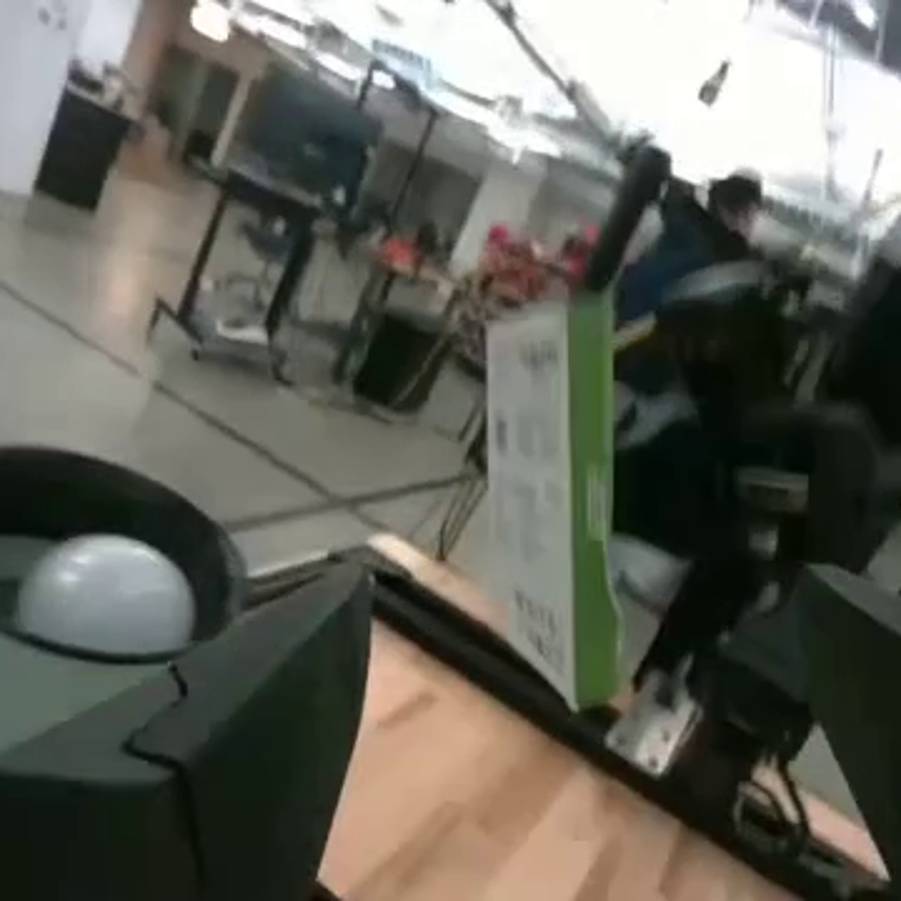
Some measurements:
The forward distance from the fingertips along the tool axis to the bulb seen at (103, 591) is 14.6 cm.
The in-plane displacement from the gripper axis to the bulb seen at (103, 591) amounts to 15.1 cm left and 8.1 cm down.
